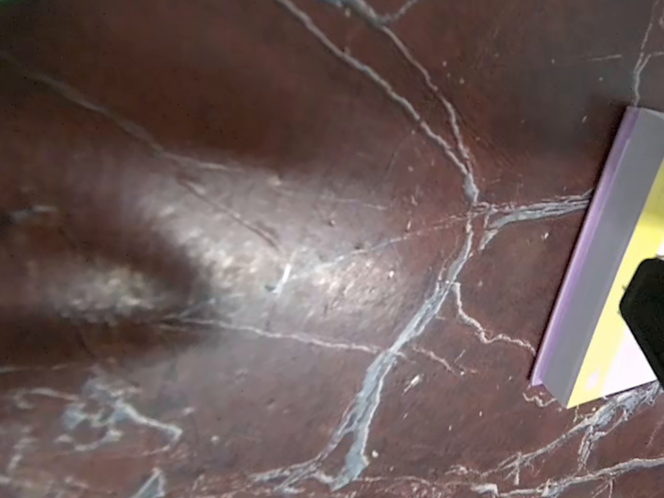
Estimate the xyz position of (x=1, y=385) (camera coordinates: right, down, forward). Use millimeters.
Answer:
(-53, 21, 110)

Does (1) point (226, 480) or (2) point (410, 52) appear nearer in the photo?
(2) point (410, 52)

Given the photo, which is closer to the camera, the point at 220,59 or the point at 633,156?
the point at 220,59

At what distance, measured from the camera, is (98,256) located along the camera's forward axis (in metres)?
0.10

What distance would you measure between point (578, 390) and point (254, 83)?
0.15 m

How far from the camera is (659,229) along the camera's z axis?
0.15 m

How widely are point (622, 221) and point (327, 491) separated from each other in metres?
0.11

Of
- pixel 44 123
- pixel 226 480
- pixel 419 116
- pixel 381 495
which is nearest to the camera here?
pixel 44 123

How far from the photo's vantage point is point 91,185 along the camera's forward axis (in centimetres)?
10.0

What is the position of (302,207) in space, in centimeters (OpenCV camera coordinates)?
(-0.5, -0.8, 11.6)

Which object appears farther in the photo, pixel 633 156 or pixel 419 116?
pixel 633 156

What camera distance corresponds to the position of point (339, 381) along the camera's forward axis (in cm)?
14.2

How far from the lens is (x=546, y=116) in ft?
0.43

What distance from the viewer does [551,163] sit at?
139 mm

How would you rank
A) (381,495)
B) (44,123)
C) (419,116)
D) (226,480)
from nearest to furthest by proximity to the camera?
(44,123)
(419,116)
(226,480)
(381,495)

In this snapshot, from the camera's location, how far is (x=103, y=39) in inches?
3.59

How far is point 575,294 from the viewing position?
0.540 feet

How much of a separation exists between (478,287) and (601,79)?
0.205 ft

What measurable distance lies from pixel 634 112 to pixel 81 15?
13.2cm

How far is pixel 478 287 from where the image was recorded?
5.83 inches

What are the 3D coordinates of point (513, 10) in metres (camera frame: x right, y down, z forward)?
(0.040, -0.050, 0.114)

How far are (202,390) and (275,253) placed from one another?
31 mm
